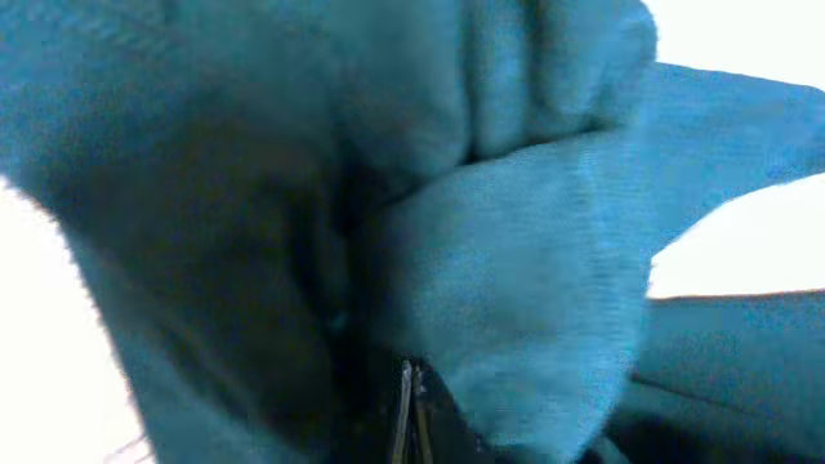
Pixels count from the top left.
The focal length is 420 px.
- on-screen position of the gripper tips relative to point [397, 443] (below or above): above
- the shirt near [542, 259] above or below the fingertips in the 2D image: above
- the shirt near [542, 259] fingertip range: 5 centimetres
